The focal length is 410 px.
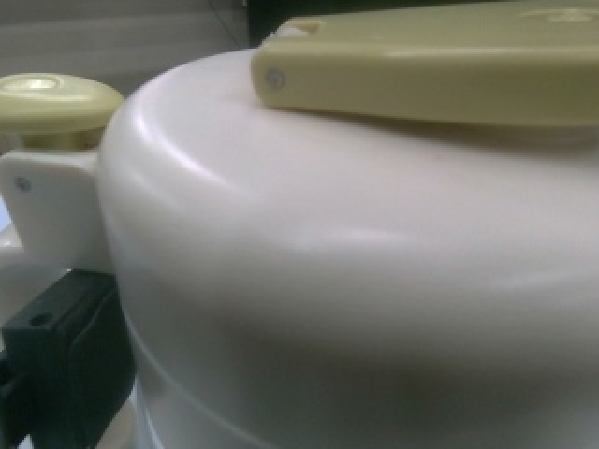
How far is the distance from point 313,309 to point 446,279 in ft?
0.05

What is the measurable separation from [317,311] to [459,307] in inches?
0.61

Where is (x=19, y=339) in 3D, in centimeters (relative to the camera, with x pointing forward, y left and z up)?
(6.0, 4.1, -1.7)

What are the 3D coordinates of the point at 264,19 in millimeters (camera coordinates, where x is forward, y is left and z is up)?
(1314, 112, 665)

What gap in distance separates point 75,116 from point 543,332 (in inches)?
2.92

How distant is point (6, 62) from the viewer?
1.09 m

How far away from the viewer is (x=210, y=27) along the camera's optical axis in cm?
134.4

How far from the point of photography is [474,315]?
0.04 m

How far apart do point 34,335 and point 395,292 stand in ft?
0.17

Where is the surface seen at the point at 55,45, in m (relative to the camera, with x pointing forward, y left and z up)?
(1.139, 0.684, 0.501)

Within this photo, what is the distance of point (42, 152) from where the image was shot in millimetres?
70

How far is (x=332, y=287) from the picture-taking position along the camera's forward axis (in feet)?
0.15

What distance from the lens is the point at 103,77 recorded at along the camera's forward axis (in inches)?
48.90

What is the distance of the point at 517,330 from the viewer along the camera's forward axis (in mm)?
43

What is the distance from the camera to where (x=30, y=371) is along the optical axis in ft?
0.20

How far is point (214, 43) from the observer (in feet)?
4.51
